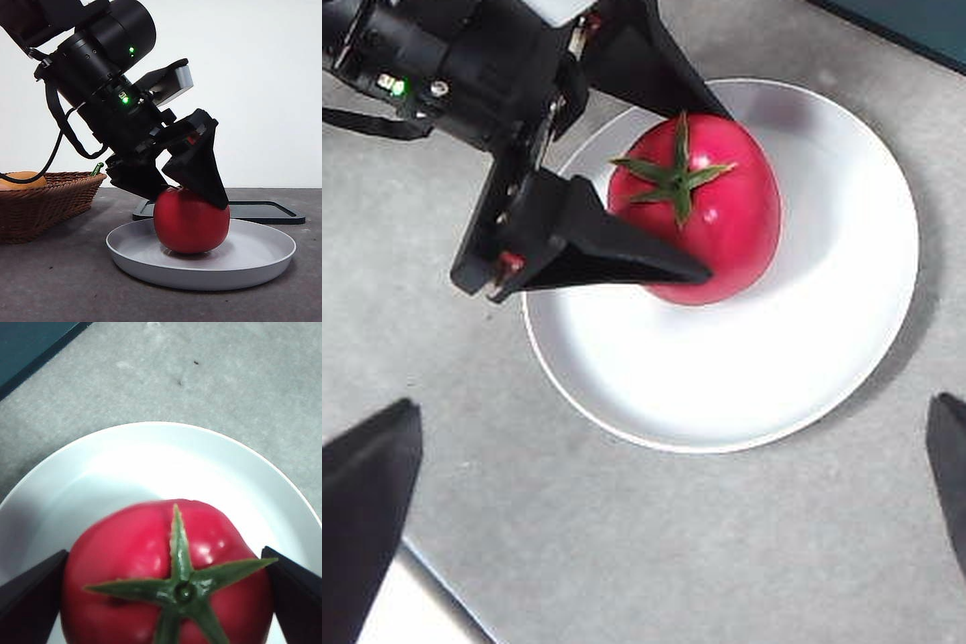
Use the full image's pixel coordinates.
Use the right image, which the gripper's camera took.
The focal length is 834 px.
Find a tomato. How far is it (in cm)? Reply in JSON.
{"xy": [708, 214], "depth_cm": 32.8}
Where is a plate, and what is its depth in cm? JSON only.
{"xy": [844, 279], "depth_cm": 37.3}
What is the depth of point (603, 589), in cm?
34.8
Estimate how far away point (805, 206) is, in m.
0.394
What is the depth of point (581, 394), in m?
0.375
